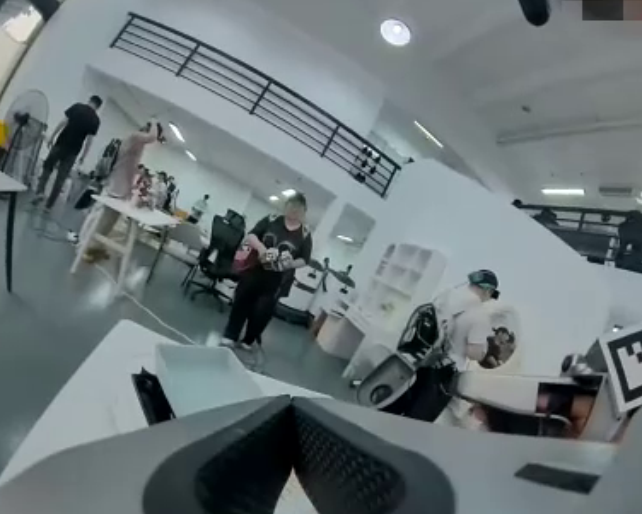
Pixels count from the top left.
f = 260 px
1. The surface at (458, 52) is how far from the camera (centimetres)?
360.1 cm
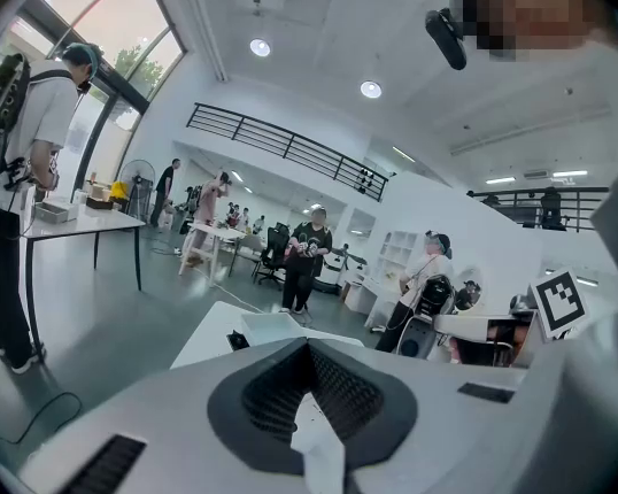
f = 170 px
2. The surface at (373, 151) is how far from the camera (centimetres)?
471.9 cm
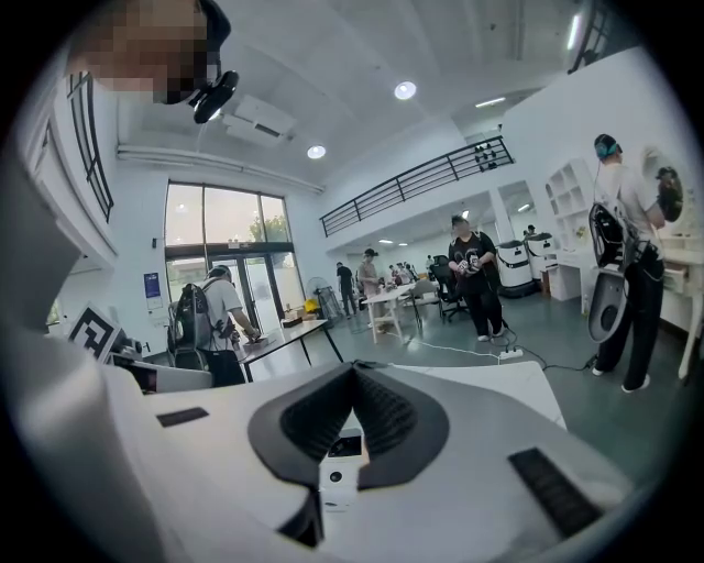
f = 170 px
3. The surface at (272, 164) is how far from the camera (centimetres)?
408.7 cm
